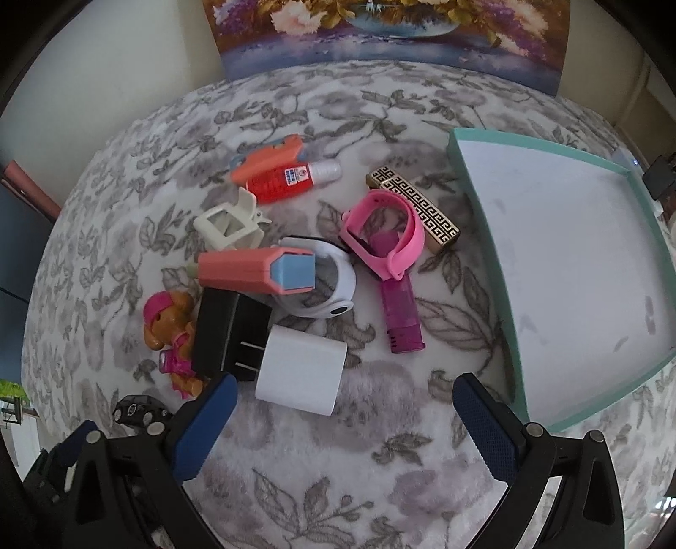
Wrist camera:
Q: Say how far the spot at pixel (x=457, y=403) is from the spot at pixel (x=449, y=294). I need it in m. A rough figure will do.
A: 0.08
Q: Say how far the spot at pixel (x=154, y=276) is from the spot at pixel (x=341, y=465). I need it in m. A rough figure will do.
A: 0.22
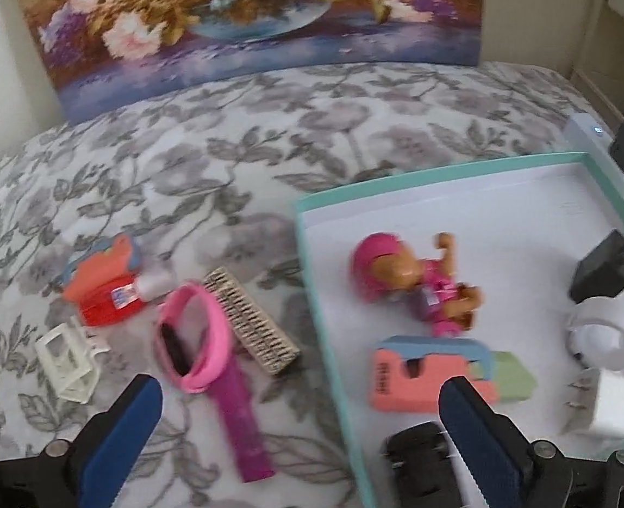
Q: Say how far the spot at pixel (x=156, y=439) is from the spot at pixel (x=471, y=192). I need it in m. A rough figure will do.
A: 0.29
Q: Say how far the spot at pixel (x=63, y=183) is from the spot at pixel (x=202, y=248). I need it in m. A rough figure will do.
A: 0.24
